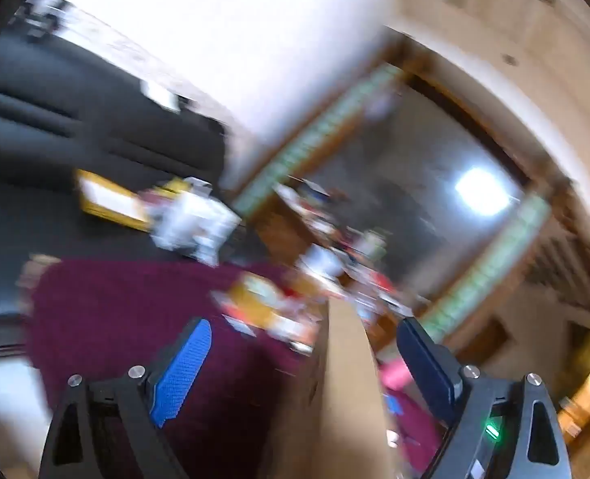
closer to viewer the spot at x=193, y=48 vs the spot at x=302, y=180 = The spot at x=193, y=48.
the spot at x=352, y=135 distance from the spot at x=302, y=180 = 0.56 m.
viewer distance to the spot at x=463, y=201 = 1.44 m.
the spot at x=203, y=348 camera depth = 0.11 m.
